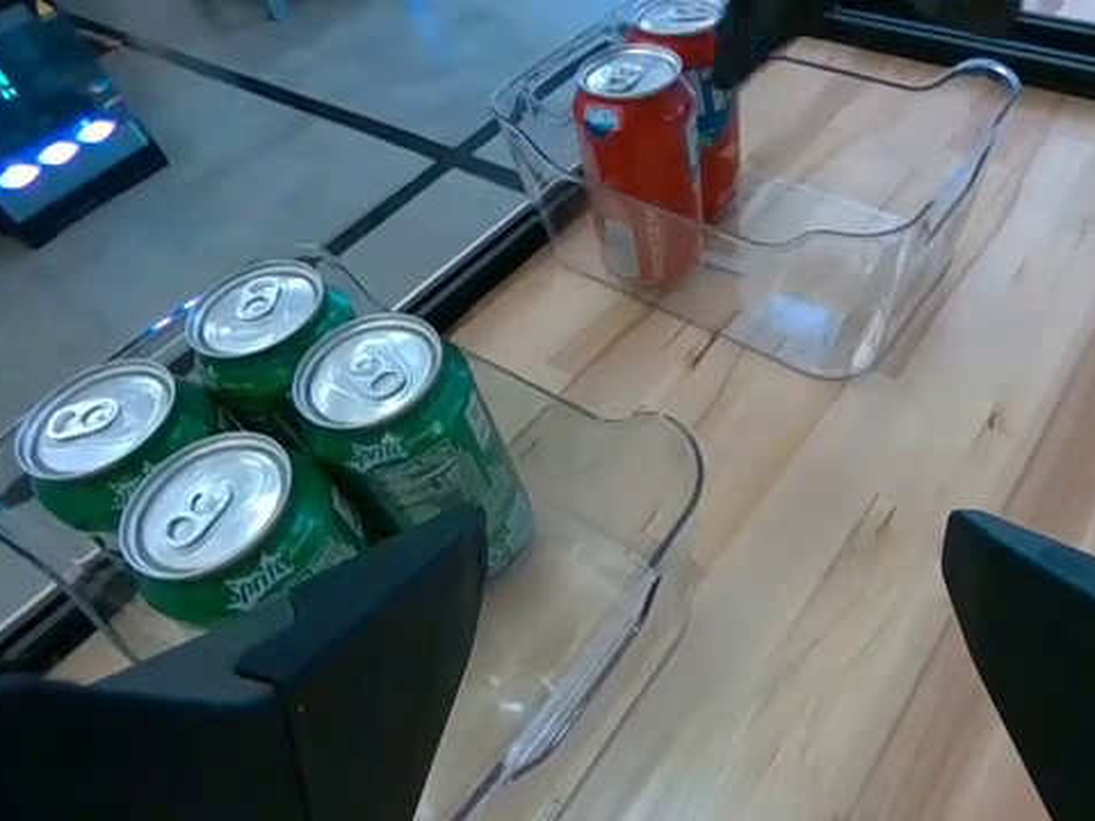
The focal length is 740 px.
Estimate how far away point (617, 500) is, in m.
0.37
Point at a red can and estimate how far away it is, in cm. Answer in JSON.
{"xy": [633, 94], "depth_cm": 36.2}
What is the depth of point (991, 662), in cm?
9.4
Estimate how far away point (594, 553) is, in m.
0.35
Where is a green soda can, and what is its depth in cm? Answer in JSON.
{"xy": [122, 413], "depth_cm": 26.2}
